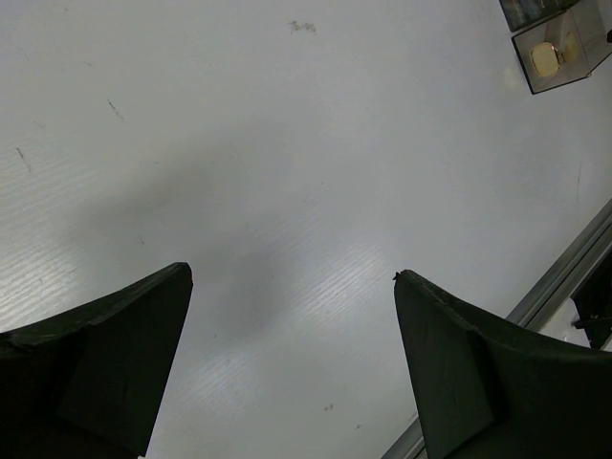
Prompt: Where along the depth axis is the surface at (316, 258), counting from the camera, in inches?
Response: Somewhere near 12.9 in.

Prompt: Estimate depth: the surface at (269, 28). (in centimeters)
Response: That's 31.1 cm.

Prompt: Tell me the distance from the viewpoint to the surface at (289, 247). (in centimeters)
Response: It's 31.7 cm away.

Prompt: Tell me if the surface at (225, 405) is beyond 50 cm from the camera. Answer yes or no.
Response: no

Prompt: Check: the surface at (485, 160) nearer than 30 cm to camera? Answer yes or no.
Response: no

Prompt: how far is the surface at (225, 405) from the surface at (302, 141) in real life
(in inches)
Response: About 8.8 in.

